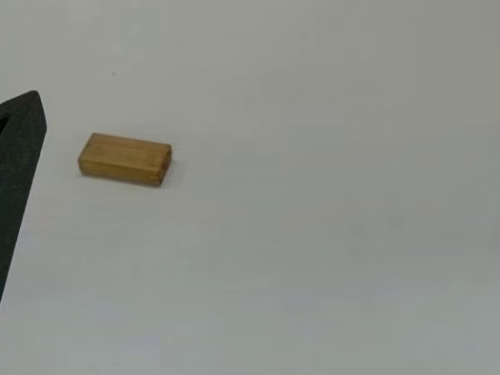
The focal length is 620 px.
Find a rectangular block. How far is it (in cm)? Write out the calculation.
Pixel: (117, 157)
Edges: (81, 152), (168, 165)
Size in the image = sqrt((168 - 81)^2 + (165 - 152)^2) = 88 px
Physical size ≈ 6.1 cm
Depth = focal length * physical size / size in the image = 620 * 6.1 / 88 = 43.0 cm
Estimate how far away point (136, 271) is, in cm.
35.5
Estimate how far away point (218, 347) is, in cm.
31.6
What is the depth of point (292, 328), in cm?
32.4
